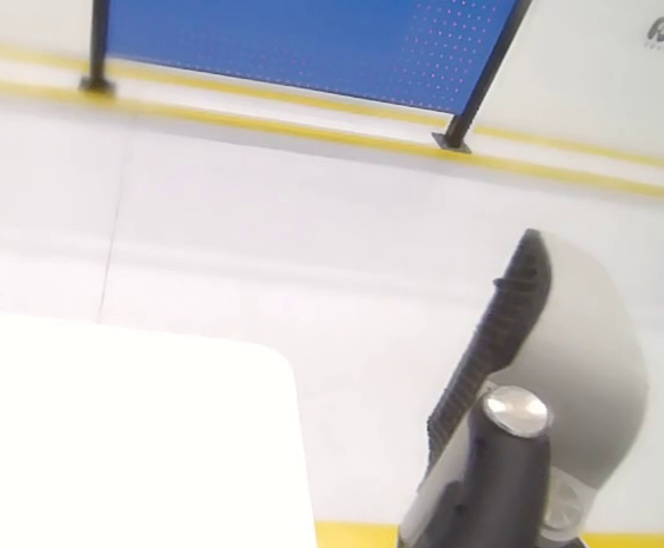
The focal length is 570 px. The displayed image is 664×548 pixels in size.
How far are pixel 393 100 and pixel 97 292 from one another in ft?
4.860

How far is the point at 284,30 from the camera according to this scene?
6.546ft

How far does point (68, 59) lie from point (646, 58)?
223.9 centimetres

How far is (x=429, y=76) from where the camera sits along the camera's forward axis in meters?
2.240

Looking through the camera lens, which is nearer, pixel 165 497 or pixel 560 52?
pixel 165 497

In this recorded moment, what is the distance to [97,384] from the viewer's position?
0.415 metres

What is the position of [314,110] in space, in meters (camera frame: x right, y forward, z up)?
(-0.071, 2.209, 0.643)

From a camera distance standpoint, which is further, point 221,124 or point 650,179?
point 650,179

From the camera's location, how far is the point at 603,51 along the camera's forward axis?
7.702 ft

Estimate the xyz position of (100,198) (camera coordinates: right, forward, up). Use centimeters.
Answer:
(-64.7, 148.9, 21.4)

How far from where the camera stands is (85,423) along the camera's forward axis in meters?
0.389

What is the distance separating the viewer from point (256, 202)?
1696mm

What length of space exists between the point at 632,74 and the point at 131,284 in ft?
7.161

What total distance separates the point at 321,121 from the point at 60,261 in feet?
3.952

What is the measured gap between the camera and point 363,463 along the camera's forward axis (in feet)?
3.930

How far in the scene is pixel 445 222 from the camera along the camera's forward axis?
1920 mm

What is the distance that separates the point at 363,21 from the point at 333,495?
1.623 metres

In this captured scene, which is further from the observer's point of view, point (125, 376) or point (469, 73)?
point (469, 73)

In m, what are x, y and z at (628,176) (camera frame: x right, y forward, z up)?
(1.231, 2.622, 0.420)

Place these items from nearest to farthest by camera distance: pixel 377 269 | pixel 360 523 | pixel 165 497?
pixel 165 497, pixel 360 523, pixel 377 269

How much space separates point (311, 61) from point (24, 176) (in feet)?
3.745

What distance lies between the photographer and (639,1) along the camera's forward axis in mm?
2241

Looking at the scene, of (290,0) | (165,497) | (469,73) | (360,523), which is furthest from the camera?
(469,73)
